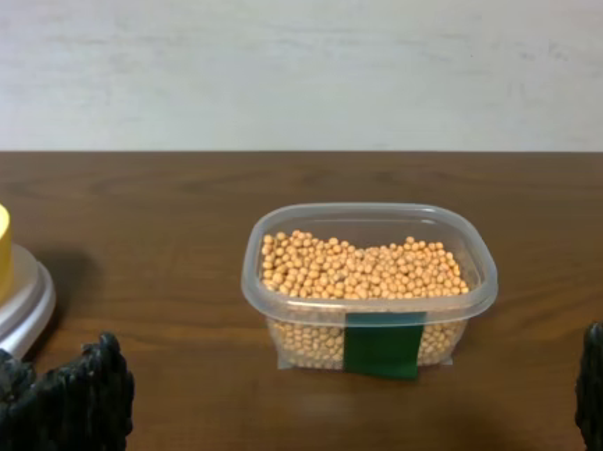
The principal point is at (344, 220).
- What is the camera-relative position of the green label, in centimetres, with the axes x right, y up, z backward?
= (2.4, -7.6, -27.2)
